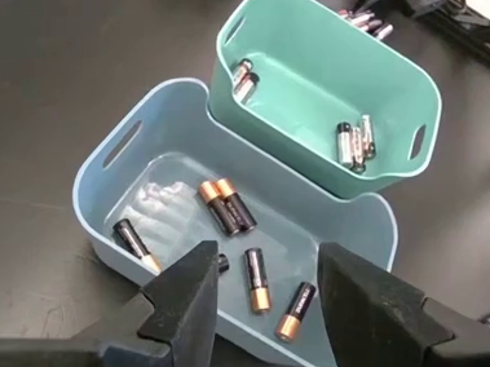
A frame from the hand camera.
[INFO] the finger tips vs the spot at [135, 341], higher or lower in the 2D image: higher
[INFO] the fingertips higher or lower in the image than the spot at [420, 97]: lower
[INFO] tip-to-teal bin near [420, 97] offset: 0.173 m to the right / 0.003 m up / 0.314 m forward
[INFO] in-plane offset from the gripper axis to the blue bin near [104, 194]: 0.097 m to the left / 0.045 m down
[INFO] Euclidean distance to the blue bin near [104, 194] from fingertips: 0.203 m
